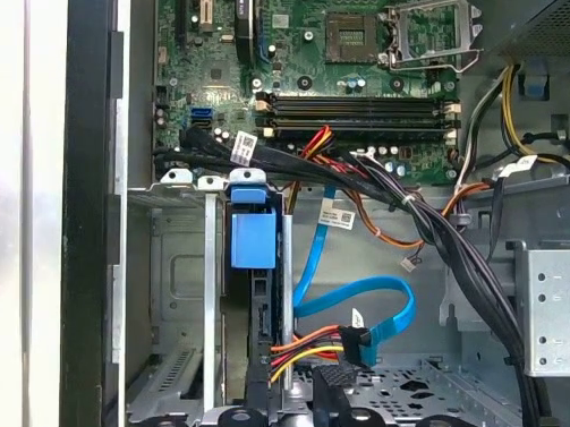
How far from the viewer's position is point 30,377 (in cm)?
35.9

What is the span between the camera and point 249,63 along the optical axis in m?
0.349

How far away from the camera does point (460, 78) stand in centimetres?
38.3

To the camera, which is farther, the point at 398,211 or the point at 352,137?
the point at 398,211

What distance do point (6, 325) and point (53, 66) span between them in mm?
221

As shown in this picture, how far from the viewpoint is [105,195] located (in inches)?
7.74

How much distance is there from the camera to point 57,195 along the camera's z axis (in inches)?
14.39

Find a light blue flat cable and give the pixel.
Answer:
[394,325]

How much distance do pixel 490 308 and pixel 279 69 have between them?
23.3 centimetres

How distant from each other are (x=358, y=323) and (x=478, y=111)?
8.74 inches

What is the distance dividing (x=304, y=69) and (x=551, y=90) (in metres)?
0.211

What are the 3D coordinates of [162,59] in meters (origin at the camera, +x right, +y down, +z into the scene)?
(-0.098, -0.123, 0.353)

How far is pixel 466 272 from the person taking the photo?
261 mm

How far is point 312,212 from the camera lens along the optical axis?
14.65 inches

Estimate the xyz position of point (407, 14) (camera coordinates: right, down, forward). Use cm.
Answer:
(9.9, -16.2, 36.7)

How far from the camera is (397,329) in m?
0.213

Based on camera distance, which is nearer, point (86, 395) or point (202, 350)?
point (86, 395)

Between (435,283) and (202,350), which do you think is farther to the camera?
(435,283)
